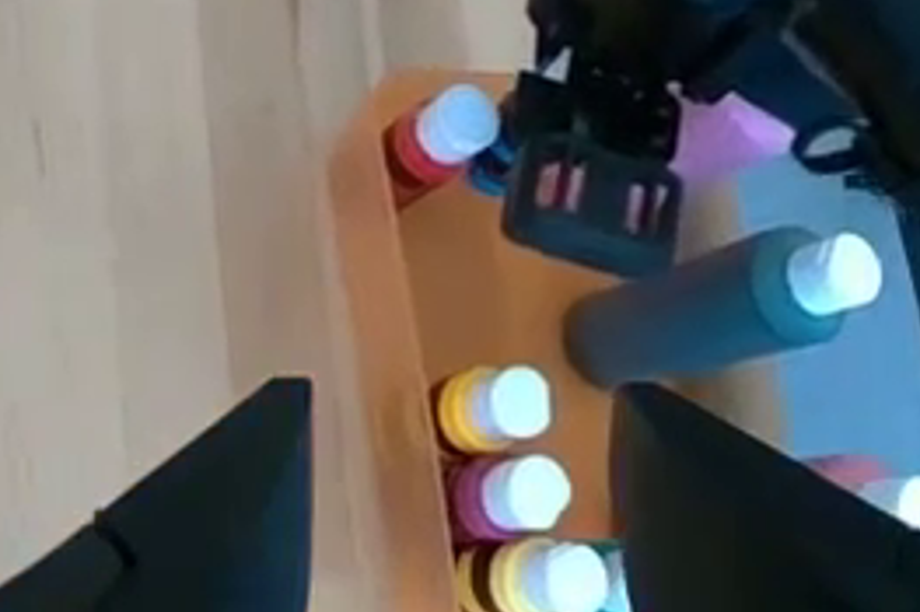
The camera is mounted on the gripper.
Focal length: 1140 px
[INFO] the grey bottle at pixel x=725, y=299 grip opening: 4.8cm
